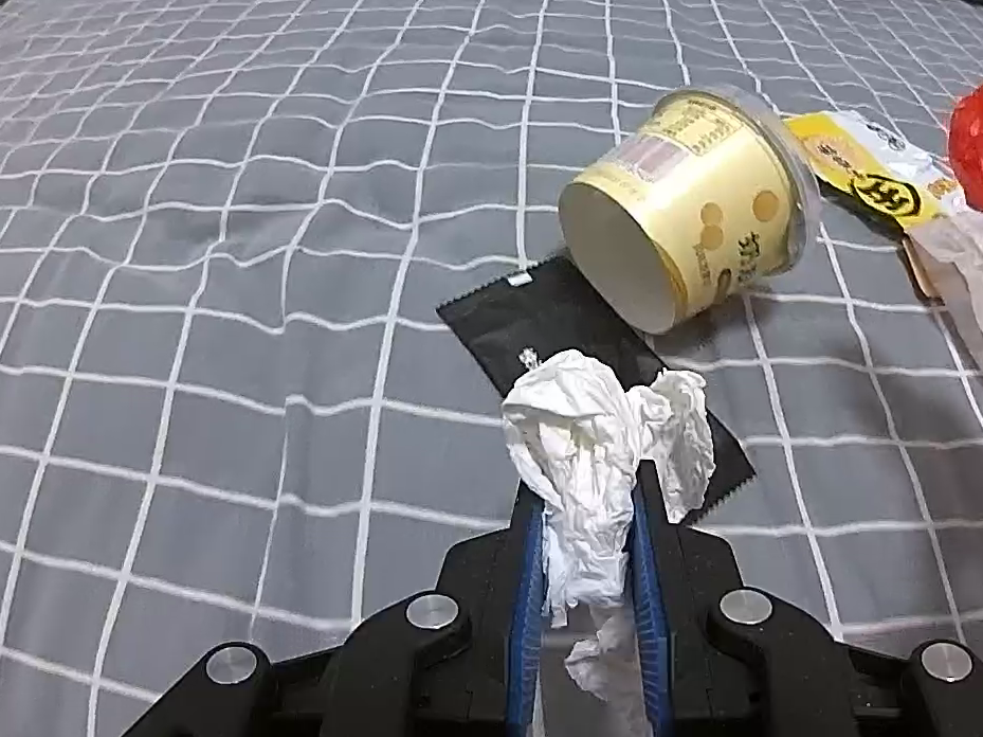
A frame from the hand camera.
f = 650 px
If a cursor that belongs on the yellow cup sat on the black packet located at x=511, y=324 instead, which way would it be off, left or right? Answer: Left.
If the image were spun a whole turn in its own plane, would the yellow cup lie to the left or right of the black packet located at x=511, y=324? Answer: Right.
